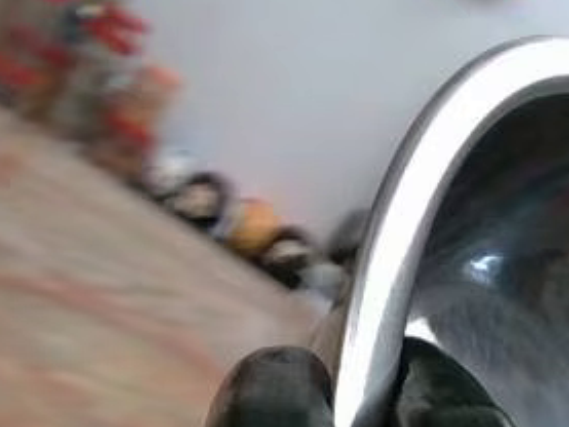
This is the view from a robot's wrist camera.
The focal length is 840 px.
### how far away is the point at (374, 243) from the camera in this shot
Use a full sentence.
The point at (374, 243) lies at roughly 3.5 in from the camera.

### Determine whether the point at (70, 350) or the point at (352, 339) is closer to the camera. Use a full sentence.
Of the point at (70, 350) and the point at (352, 339), the shallower in depth is the point at (352, 339).

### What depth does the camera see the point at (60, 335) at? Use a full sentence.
In this image, the depth of the point at (60, 335) is roughly 21.4 in.

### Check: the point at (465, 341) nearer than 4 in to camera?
no

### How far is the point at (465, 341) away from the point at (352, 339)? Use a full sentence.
The point at (465, 341) and the point at (352, 339) sit about 3.3 in from each other.

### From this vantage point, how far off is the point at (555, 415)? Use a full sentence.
The image puts the point at (555, 415) at a depth of 6.9 in.

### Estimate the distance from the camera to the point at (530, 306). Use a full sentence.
In this image, the depth of the point at (530, 306) is roughly 6.8 in.

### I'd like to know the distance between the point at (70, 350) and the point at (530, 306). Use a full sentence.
Between the point at (70, 350) and the point at (530, 306), the distance is 16.3 in.

